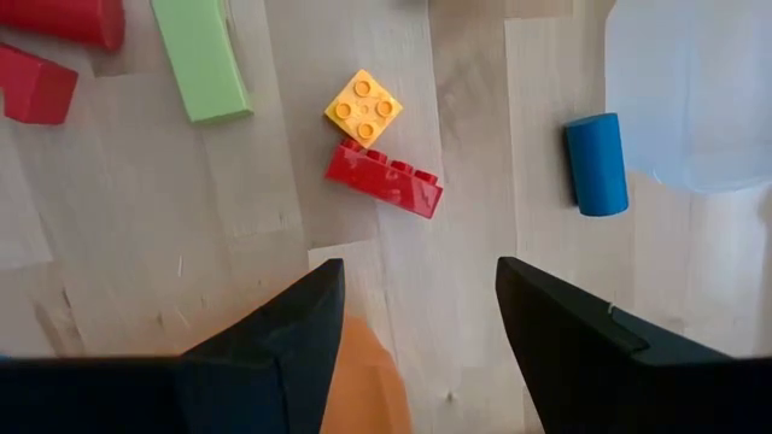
(1) To push the blue cylinder located at [597, 163] away from the gripper, which side of it should your hand go on, left or right, as seen from the camera?
Solution: left
(2) Once the image is turned upside down by a half-turn rotation, is the yellow square block located at [363, 110] on the left or right of the blue cylinder located at [597, 163]?
Solution: right
